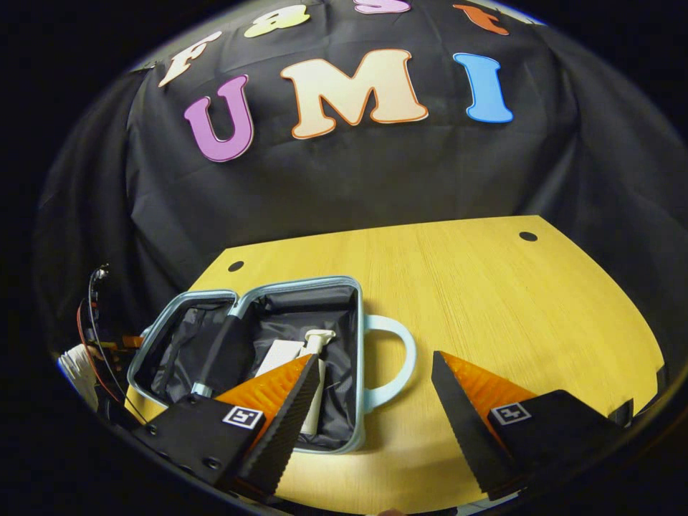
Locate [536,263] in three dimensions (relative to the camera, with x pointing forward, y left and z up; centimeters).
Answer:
(39.3, -44.5, -1.1)

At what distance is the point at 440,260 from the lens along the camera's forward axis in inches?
19.30

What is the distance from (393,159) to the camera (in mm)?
565

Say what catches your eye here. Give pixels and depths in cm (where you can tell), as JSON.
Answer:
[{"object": "pale-blue suitcase", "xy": [252, 358], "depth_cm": 33.1}, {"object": "white bottle", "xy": [319, 392]}, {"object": "bare wooden table", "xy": [489, 301], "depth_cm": 35.0}, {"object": "black cloth", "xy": [375, 179], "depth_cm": 60.6}]

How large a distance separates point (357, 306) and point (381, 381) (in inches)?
5.13

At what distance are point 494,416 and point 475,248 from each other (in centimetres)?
53.1

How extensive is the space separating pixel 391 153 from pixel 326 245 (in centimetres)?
35.1

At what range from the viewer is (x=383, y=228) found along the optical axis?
686 mm

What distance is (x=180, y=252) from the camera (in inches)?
30.88

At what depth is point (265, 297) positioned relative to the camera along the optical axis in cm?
39.6

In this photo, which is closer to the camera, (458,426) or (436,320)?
(458,426)

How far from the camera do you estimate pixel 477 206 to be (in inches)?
24.42

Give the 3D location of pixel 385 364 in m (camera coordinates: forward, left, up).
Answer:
(0.300, -0.056, -0.179)

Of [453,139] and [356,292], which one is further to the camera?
[453,139]

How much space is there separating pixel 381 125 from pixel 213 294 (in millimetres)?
601

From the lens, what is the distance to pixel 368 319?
325 mm

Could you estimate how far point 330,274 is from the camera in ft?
1.754

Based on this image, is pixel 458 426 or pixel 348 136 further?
pixel 348 136
